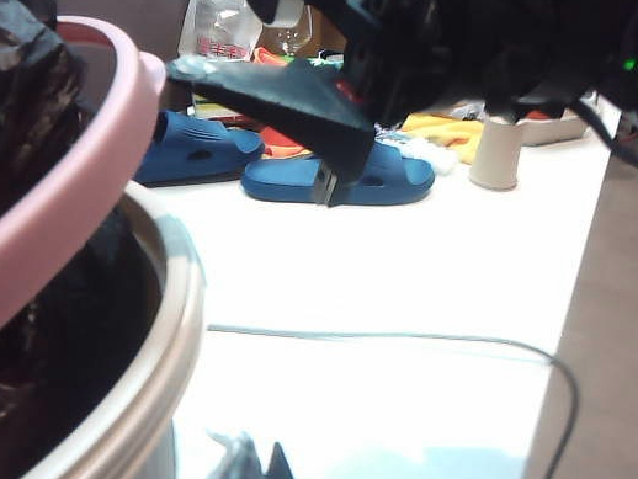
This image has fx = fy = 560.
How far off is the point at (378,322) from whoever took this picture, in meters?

Around 0.581m.

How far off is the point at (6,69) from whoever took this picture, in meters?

Around 0.139m.

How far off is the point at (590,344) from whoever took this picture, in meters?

Around 1.698m.

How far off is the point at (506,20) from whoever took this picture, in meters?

Around 0.221m.

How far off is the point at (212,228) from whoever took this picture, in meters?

Around 0.730m.

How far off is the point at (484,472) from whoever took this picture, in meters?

Around 0.436m.

